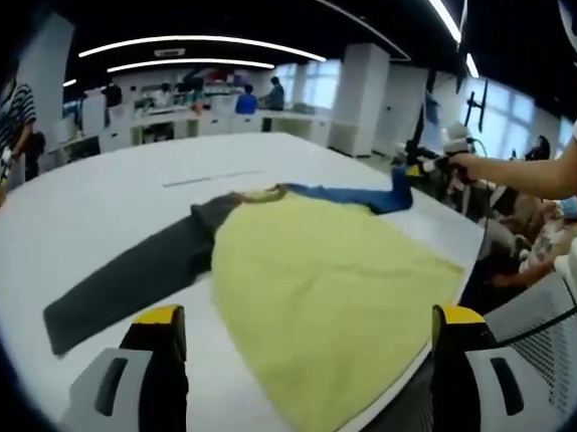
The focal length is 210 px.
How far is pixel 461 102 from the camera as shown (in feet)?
9.273

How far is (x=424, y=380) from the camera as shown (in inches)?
5.50

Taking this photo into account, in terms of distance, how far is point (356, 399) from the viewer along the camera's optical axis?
0.431 feet

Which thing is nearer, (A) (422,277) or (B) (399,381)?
(B) (399,381)

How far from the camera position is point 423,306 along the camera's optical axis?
0.747ft

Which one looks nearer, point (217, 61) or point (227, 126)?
point (227, 126)

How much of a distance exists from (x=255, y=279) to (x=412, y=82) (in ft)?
17.295

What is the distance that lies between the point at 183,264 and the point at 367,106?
4566 millimetres

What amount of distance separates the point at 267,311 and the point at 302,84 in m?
6.245

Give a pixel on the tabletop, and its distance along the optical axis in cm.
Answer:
(210, 178), 52.3 cm

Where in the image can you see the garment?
(319,284)

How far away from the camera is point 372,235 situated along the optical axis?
369mm

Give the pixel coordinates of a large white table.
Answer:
[108,194]

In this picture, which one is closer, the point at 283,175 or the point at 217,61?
the point at 283,175

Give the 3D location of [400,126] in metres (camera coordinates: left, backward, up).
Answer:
(-2.482, -4.034, 2.055)

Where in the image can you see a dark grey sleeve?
(128, 284)

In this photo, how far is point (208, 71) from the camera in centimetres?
475.9

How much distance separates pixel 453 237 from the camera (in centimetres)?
39.5

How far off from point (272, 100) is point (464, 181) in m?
4.869

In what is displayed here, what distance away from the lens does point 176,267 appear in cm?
25.3

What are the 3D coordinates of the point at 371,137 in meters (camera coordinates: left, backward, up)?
(-1.797, -4.233, 1.755)
